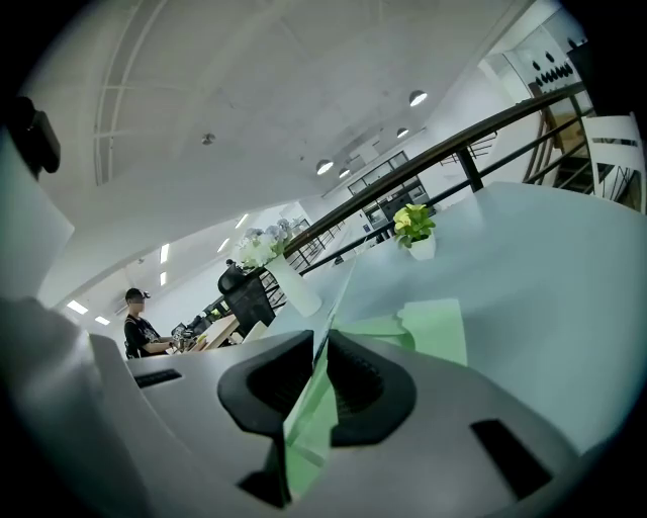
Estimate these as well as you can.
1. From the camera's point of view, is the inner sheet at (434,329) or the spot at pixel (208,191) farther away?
The spot at pixel (208,191) is further away.
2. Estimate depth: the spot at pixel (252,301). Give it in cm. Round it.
Its depth is about 115 cm.
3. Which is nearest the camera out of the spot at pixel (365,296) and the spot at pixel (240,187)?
The spot at pixel (365,296) is nearer.
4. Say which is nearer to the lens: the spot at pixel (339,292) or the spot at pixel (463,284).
The nearer one is the spot at pixel (463,284).
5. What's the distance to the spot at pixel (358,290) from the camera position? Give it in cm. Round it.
I'd say 48 cm.
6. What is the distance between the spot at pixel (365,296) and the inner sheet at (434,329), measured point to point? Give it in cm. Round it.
It's about 25 cm.
